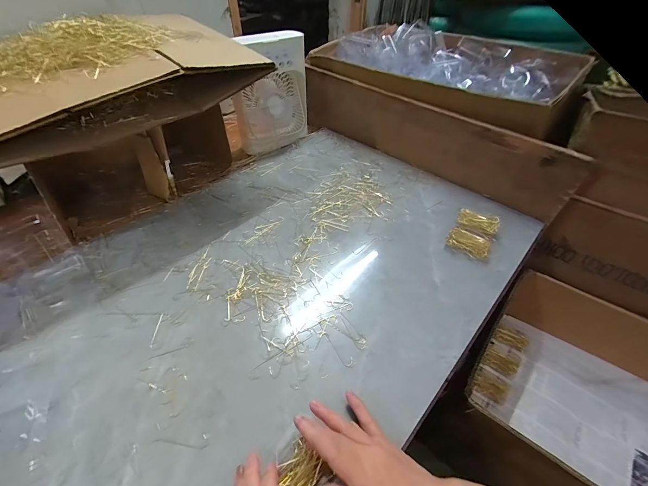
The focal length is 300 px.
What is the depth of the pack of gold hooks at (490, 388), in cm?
61.4
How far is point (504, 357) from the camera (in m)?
0.650
